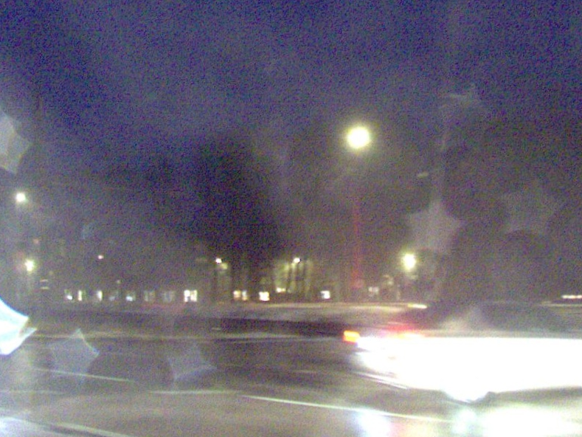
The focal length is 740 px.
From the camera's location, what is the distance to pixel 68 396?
35.1 ft

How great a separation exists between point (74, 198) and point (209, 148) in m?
15.0

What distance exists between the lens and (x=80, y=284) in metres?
73.7

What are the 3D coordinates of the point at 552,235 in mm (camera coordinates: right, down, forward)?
(17128, 1233, 50743)

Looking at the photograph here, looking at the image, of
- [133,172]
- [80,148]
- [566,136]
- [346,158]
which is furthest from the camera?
[133,172]

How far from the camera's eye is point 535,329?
1070cm

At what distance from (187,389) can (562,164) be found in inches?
1666

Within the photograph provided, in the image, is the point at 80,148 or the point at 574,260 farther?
the point at 574,260

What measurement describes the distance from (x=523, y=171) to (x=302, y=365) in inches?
1434

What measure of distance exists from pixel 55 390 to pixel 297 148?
188ft

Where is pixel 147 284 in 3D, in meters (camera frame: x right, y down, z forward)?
(-13.77, 6.05, 68.85)

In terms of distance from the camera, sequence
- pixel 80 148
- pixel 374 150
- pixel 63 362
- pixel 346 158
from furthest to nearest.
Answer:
pixel 374 150 > pixel 346 158 > pixel 80 148 > pixel 63 362

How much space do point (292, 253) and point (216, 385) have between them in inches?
1981

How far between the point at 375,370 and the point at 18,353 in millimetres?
11869

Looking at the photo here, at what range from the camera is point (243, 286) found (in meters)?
62.5

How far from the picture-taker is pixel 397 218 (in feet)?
186

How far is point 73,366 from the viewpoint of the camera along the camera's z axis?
596 inches

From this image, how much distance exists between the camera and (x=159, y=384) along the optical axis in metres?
12.3

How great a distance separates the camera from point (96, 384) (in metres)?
12.1

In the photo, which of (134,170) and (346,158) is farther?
(134,170)

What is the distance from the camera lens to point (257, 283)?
66695mm

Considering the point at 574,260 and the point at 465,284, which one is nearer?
the point at 574,260

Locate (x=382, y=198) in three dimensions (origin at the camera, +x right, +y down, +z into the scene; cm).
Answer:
(689, -143, 5784)
